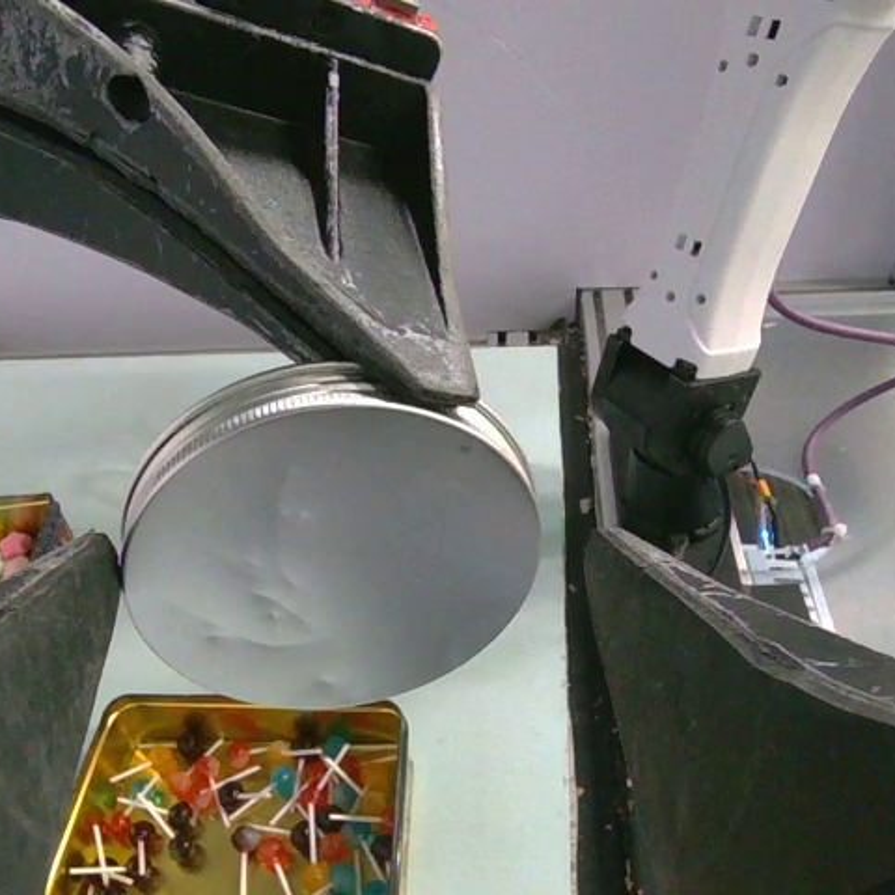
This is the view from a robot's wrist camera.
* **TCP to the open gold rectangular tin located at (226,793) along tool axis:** 5.4 centimeters.
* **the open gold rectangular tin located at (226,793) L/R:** Left.
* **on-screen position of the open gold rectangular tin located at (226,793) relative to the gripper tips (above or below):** Below.
